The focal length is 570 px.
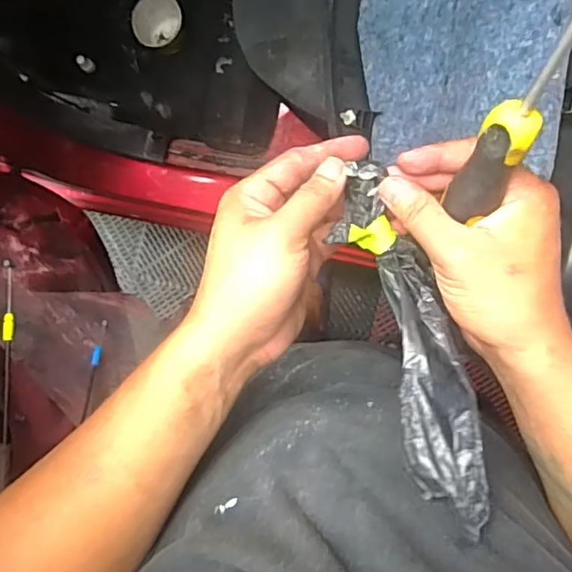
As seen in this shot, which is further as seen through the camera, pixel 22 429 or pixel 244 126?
pixel 244 126

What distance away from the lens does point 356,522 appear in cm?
29.4

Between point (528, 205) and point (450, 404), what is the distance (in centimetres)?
12.0

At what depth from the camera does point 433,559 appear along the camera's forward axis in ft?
0.899

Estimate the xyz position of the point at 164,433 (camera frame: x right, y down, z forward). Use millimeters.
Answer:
(-72, 87, 337)

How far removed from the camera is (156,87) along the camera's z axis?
1.170 meters

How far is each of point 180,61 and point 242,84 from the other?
0.207m

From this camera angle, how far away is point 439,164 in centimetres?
34.2

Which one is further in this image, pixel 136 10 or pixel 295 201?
pixel 136 10

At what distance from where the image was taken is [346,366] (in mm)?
541

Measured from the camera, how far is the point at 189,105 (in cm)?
116.9

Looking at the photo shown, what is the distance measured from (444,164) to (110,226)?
0.903 metres

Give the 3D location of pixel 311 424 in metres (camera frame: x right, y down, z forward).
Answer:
(0.017, 0.091, 0.376)

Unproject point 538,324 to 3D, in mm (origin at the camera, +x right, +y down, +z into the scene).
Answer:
(141, 22, 319)

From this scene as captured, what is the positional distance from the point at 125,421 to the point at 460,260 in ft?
0.714

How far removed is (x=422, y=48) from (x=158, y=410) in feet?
1.876

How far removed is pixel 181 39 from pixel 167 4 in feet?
0.218

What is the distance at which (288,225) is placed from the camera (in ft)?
1.063

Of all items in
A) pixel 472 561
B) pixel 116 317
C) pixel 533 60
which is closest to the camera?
pixel 472 561

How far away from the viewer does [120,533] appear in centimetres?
34.4

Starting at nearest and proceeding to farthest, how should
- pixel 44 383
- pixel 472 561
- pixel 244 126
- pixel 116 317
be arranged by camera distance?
pixel 472 561
pixel 44 383
pixel 116 317
pixel 244 126

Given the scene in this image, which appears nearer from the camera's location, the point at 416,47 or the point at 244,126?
the point at 416,47

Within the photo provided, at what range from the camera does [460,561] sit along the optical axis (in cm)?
27.3
